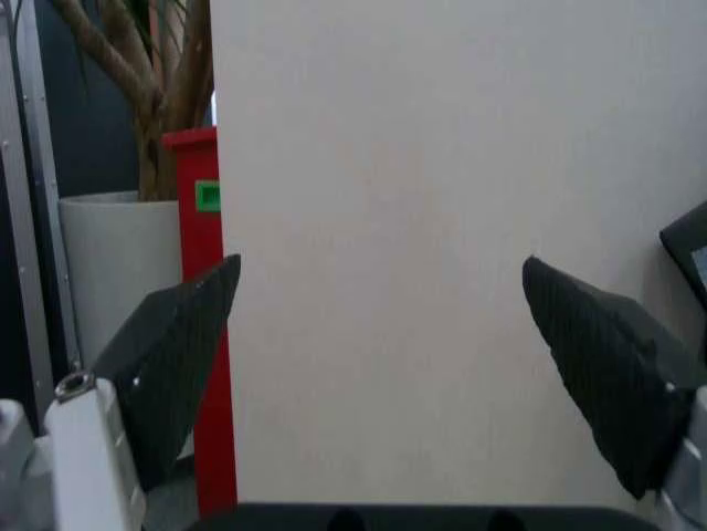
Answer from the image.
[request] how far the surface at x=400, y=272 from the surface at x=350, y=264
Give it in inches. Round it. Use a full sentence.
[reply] As the crow flies, the surface at x=400, y=272 to the surface at x=350, y=264 is 2 inches.
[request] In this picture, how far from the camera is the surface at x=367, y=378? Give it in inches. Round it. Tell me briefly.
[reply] The depth of the surface at x=367, y=378 is 17 inches.
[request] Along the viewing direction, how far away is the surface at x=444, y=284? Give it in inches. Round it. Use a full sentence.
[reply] From the viewpoint of this photo, the surface at x=444, y=284 is 16 inches away.
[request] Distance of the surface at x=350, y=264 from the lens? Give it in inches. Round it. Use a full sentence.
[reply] From the lens, the surface at x=350, y=264 is about 17 inches away.
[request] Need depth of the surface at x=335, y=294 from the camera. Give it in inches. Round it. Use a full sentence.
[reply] The image puts the surface at x=335, y=294 at a depth of 17 inches.
